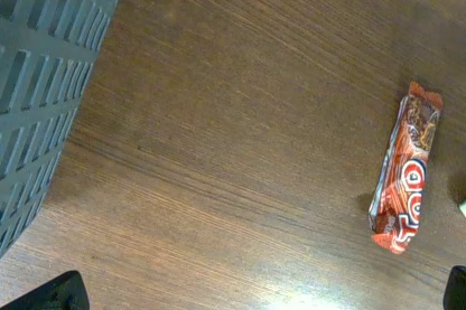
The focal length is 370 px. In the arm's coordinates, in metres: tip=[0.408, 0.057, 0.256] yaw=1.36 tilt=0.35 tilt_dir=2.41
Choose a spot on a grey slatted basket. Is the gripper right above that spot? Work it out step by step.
Grey slatted basket: at (0, 92)
Spot straight below the gripper: (218, 153)
Gap right in the image ≈ -0.093 m
Gap up in the image ≈ 0.052 m
Image right, in the arm's axes = (cos(yaw), sin(yaw)) = (cos(1.36), sin(1.36)) = (0.209, 0.978)
Image up, in the arm's axes = (-sin(yaw), cos(yaw)) = (-0.978, 0.209)
Move = gap right * image right + gap up * image up = -0.093 * (0.209, 0.978) + 0.052 * (-0.978, 0.209) = (-0.070, -0.080) m
New position = tip + move = (0.408, 0.057) + (-0.070, -0.080) = (0.338, -0.023) m
Distance to move = sqrt((-0.070)^2 + (-0.080)^2) = 0.106 m
Lined up (within 0.02 m)? 0.106 >= 0.02, so no
